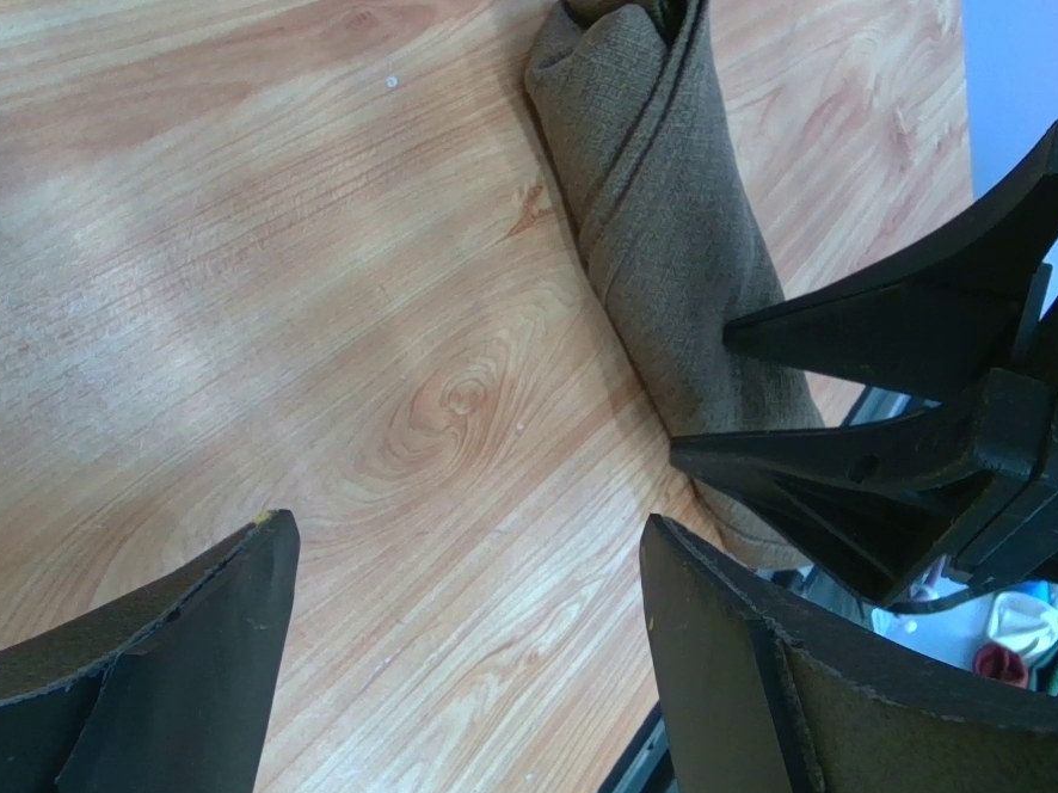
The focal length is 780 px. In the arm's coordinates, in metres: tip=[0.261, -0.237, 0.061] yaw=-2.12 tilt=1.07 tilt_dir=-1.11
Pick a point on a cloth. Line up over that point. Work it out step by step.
Cloth: pixel (622, 91)
Going straight down, the gripper lands at: (308, 506)
Gap right in the image ~ 0.092 m
Gap up in the image ~ 0.118 m
Image right, in the arm's axes = (cos(yaw), sin(yaw)) = (cos(-2.12), sin(-2.12)) = (-0.522, -0.853)
Image up, in the arm's axes = (-sin(yaw), cos(yaw)) = (0.853, -0.522)
Move = gap right * image right + gap up * image up = 0.092 * (-0.522, -0.853) + 0.118 * (0.853, -0.522) = (0.053, -0.140) m
New position = tip + move = (0.261, -0.237) + (0.053, -0.140) = (0.314, -0.377) m
Length of the move = sqrt(0.053**2 + (-0.140)**2) = 0.150 m
Lined up to begin with (within 0.02 m)? 0.150 >= 0.02, so no
